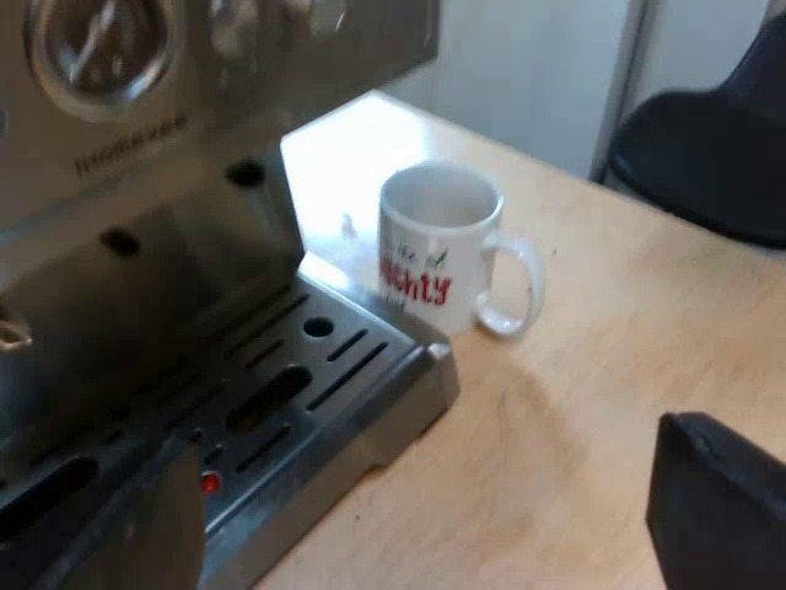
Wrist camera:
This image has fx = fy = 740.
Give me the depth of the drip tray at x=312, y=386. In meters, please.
0.400

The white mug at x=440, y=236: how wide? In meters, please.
0.099

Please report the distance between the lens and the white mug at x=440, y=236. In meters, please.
0.449

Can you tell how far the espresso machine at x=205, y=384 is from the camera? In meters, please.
0.400

